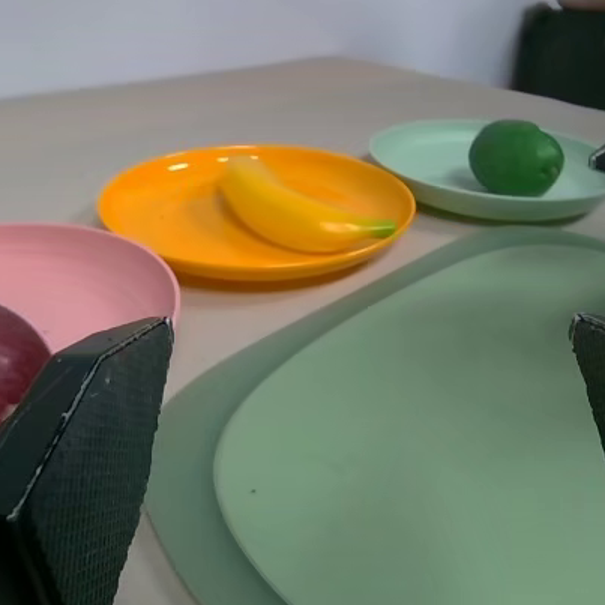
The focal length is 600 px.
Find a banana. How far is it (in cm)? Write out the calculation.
Position in the image: (287, 218)
Edges: (288, 246), (310, 197)
Size in the image = √((310 − 288)² + (246 − 197)²) = 54 px
Actual size ≈ 3.3 cm
Depth = focal length × actual size / size in the image = 600 × 3.3 / 54 = 36.7 cm
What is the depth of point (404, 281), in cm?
32.8
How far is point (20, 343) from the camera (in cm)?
19.9
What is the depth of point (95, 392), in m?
0.071
